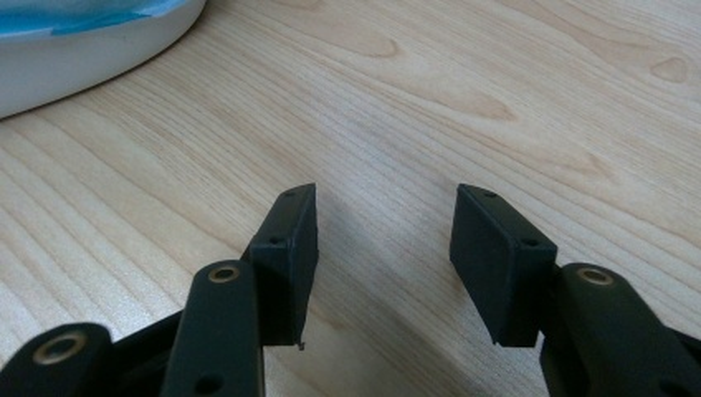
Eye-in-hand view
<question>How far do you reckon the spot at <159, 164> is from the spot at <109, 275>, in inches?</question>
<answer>1.6 inches</answer>
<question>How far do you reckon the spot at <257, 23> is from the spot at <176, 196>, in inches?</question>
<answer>3.3 inches</answer>
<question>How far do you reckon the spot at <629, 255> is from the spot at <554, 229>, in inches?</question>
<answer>0.9 inches</answer>
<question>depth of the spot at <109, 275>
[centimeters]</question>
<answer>11.4 centimeters</answer>
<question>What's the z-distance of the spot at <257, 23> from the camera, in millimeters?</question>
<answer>155 millimeters</answer>
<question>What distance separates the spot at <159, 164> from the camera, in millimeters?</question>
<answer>129 millimeters</answer>
